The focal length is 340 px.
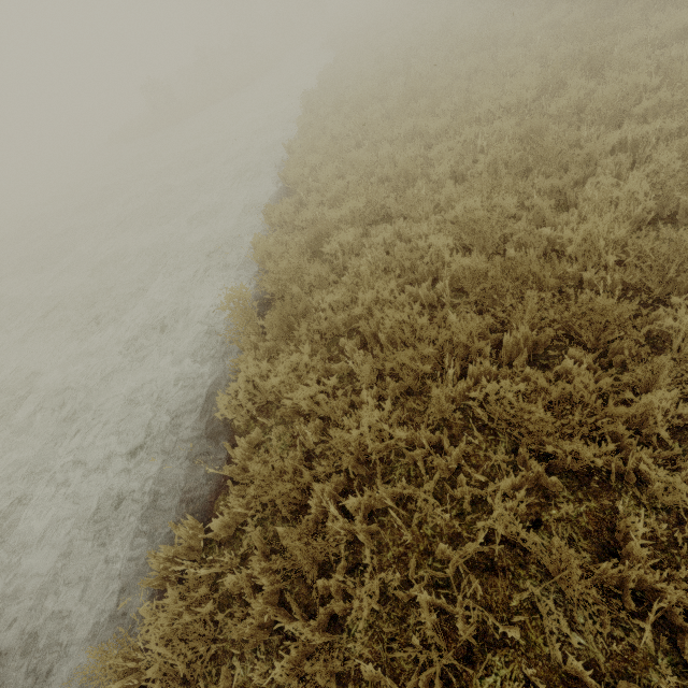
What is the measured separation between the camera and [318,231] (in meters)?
6.64

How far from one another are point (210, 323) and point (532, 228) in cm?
551

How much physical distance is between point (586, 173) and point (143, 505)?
7.73m

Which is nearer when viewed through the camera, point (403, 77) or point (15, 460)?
point (15, 460)

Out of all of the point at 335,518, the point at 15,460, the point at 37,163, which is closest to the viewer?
the point at 335,518

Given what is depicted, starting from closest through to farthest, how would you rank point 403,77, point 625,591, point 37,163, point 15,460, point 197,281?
point 625,591 → point 15,460 → point 197,281 → point 403,77 → point 37,163

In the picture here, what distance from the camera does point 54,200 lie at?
21.5m

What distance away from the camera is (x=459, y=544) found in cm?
281

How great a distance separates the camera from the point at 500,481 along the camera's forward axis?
8.98 ft

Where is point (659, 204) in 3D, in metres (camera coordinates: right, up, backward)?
(3.95, 1.74, -4.30)

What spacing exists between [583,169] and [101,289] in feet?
36.4

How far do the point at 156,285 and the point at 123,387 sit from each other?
3.30 metres

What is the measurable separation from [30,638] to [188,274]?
261 inches

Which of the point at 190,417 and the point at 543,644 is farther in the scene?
the point at 190,417

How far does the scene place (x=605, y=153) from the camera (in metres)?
5.48

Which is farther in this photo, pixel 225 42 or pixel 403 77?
pixel 225 42

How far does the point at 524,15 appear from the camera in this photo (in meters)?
11.3

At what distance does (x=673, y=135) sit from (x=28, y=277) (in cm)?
1761

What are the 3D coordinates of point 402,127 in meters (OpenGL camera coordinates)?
(1.39, 5.13, -8.15)

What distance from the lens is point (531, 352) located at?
3662 millimetres

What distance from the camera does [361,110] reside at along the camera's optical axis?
10.8 meters

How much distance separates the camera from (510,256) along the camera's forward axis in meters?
4.49
